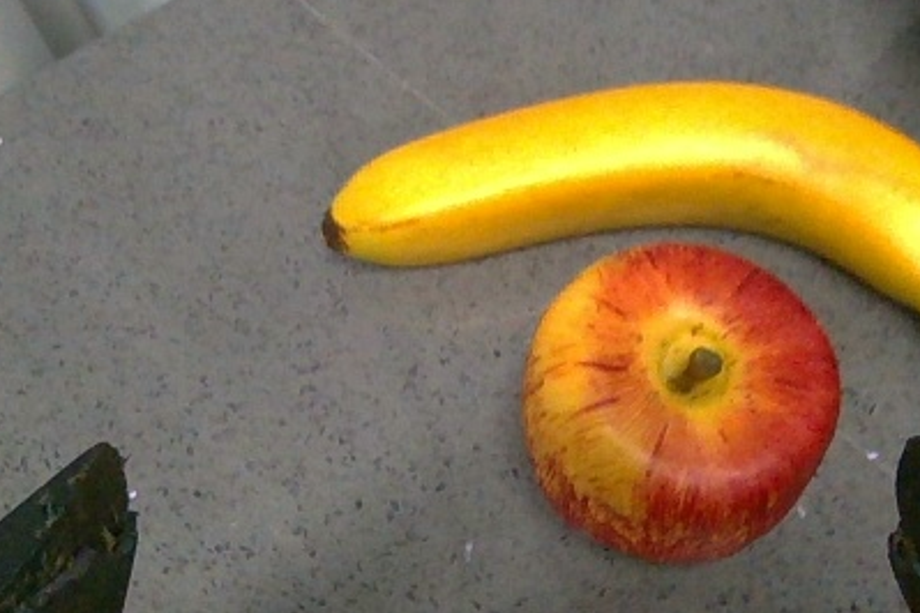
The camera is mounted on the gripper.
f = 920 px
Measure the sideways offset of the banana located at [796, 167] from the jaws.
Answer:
Measured sideways from the fingers, the position of the banana located at [796, 167] is 3.8 inches to the right.
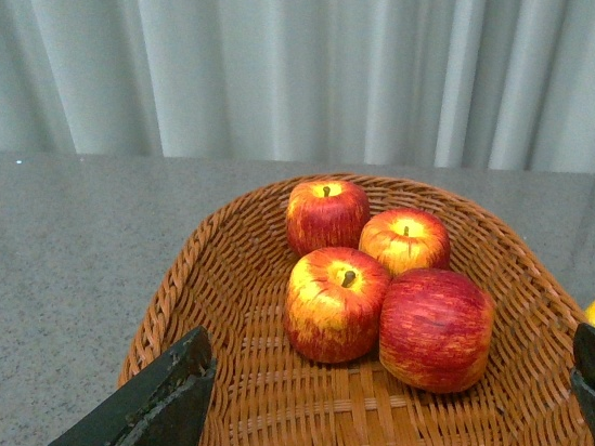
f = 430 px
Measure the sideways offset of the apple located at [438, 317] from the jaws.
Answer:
Measured sideways from the fingers, the position of the apple located at [438, 317] is 1.5 inches to the right.
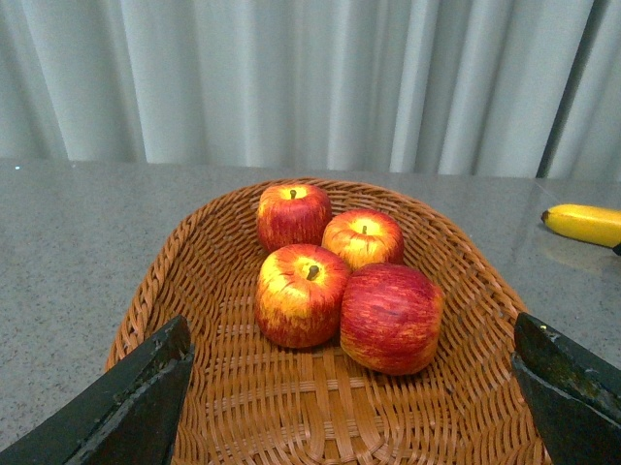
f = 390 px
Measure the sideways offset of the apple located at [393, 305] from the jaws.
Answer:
Measured sideways from the fingers, the position of the apple located at [393, 305] is 1.5 inches to the right.
